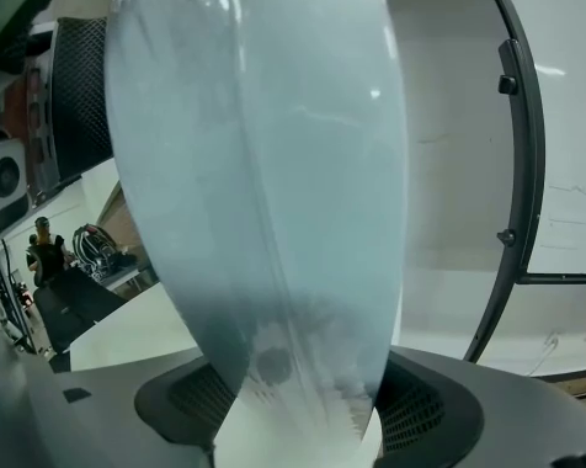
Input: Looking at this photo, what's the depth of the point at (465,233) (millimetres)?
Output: roughly 413 millimetres
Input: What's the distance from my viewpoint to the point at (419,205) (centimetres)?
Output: roughly 46.8 centimetres
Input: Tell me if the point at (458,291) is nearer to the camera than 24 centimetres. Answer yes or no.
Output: no
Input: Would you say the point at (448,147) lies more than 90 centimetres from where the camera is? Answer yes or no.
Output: no
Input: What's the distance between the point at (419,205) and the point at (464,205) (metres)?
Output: roughly 0.130 metres
